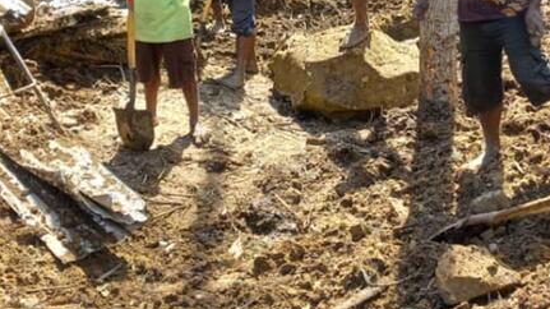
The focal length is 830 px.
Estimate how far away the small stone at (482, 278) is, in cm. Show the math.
Edges: (434, 277), (521, 277)
Real size ≈ 37.1 cm
Size in the image = 521 - 434 = 87 px
Distance from the camera = focal length × real size / size in the image = 830 × 37.1 / 87 = 353.9 cm
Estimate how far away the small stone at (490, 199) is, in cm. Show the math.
Edges: (469, 207), (510, 197)
Real size ≈ 21.0 cm
Size in the image = √((510 - 469)² + (207 - 197)²) = 42 px
Distance from the camera = focal length × real size / size in the image = 830 × 21.0 / 42 = 415.0 cm
